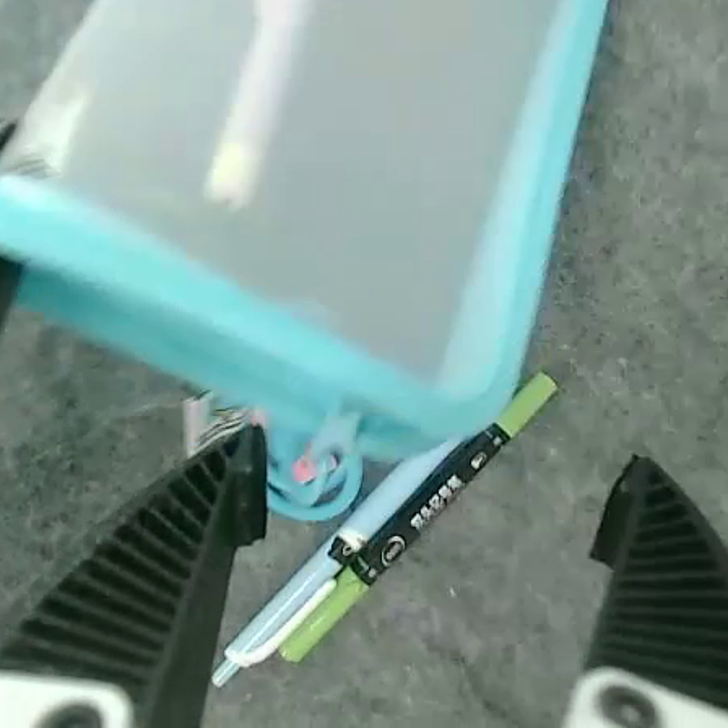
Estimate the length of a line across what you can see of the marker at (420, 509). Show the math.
Actual size ~ 14.1 cm
Opposite edges: (282, 653), (550, 377)
Size in pixels = sqrt((550 - 282)**2 + (653 - 377)**2) = 385 px
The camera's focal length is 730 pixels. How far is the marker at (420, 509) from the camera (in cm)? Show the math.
Depth = focal length * actual size / size in pixels = 730 * 14.1 / 385 = 26.7 cm
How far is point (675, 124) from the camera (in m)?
0.264
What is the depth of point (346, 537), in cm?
26.6
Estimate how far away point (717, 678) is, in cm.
7.9
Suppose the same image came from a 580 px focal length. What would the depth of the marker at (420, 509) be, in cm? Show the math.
Depth = focal length * actual size / size in pixels = 580 * 14.1 / 385 = 21.2 cm
